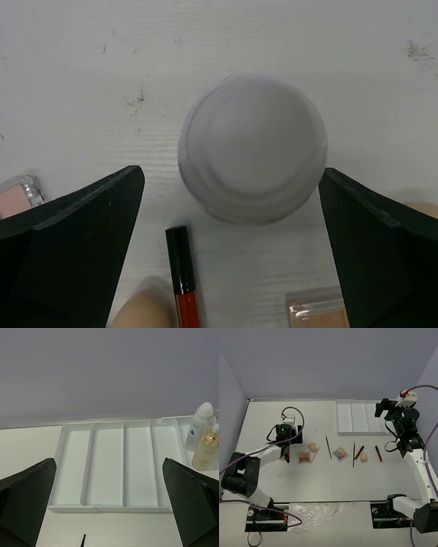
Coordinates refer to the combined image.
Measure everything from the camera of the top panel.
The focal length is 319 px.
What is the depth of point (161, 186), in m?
0.205
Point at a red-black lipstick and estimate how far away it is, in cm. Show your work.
Pixel: (181, 275)
Edge pixels: (171, 279), (194, 276)
Size in pixels = sqrt((194 - 171)^2 + (279 - 276)^2) = 23 px
True size ≈ 1.3 cm
Distance = focal length * true size / size in pixels = 319 * 1.3 / 23 = 18.0 cm
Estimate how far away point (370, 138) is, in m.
0.210
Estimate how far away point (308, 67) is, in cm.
21.5
